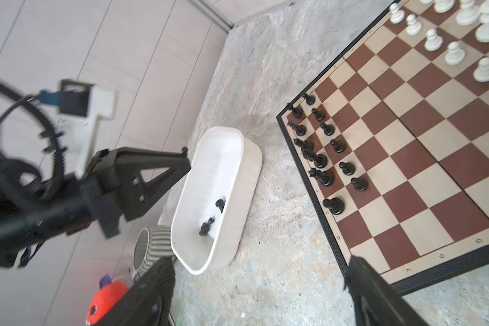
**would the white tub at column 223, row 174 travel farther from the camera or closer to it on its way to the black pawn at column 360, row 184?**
closer

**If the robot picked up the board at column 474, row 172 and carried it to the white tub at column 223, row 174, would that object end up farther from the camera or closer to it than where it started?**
farther

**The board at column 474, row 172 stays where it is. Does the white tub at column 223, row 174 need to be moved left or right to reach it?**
right

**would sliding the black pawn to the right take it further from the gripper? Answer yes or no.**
yes

